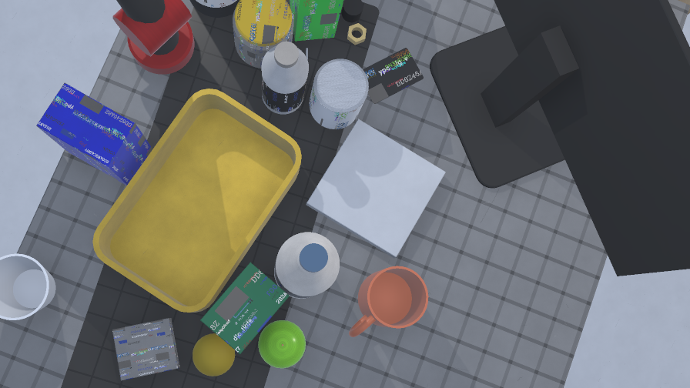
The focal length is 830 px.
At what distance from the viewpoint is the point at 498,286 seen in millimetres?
1196

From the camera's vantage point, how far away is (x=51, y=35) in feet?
6.667

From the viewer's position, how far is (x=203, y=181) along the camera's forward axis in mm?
1172

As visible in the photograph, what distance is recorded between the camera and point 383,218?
1172mm

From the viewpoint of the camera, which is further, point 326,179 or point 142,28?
point 326,179

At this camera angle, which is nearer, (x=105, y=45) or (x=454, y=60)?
(x=454, y=60)

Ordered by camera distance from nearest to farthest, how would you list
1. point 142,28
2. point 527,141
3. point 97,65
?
point 142,28
point 527,141
point 97,65

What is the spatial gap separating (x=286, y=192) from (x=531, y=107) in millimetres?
385

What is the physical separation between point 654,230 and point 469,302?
0.325 metres

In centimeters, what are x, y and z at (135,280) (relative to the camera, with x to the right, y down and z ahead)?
(-26.9, 11.1, 106.6)

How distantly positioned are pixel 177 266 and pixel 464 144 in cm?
44.7

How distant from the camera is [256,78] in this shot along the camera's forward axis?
1204 mm

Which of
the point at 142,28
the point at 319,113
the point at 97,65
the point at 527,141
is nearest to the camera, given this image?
the point at 142,28

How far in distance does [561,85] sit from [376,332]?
16.71 inches

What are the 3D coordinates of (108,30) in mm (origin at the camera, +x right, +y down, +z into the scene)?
(-583, -404, 2048)

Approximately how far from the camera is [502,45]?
1.239m

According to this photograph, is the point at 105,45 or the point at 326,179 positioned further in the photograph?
the point at 105,45

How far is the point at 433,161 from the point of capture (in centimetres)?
121.3

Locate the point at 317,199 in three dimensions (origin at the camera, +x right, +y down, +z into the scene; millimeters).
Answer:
(-38, 8, 1167)

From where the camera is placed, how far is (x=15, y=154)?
1983 mm

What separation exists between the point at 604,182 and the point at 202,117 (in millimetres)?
557

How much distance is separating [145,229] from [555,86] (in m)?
0.583

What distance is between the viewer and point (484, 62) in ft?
4.042
